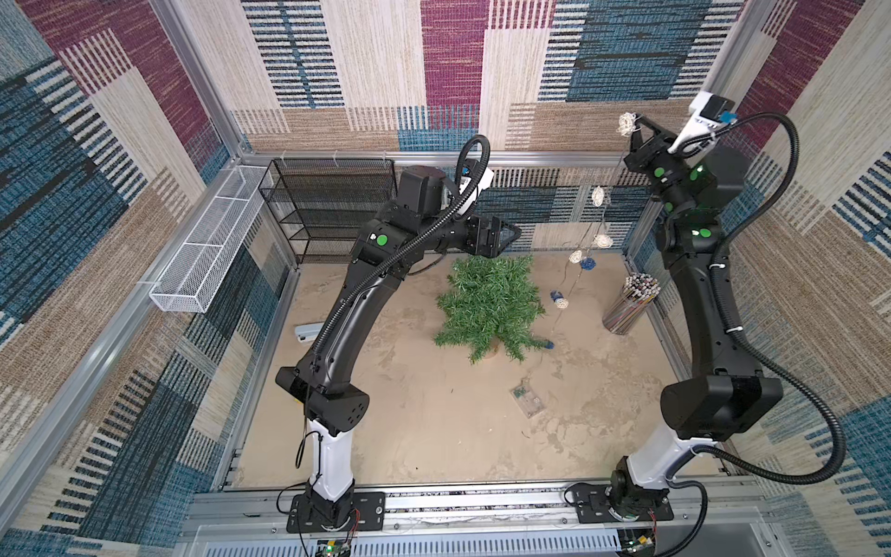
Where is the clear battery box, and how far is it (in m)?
(524, 393), 0.907 m
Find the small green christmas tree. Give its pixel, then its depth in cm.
(482, 310), 71.5 cm
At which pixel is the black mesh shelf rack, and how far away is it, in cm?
(318, 204), 110.3 cm
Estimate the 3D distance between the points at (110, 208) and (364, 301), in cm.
50.0
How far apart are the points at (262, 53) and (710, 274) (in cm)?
96.7
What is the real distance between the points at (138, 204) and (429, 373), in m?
0.715
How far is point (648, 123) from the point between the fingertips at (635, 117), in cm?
3.8
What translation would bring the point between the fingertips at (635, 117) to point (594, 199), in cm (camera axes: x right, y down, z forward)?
-5.3, 13.5, 5.1
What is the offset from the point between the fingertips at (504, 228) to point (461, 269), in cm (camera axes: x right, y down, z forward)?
-7.4, 7.0, 12.5
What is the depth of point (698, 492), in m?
0.697
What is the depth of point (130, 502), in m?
0.626
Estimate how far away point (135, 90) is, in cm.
64.8
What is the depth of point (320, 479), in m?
0.612
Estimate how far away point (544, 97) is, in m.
0.866
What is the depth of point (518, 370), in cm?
95.2
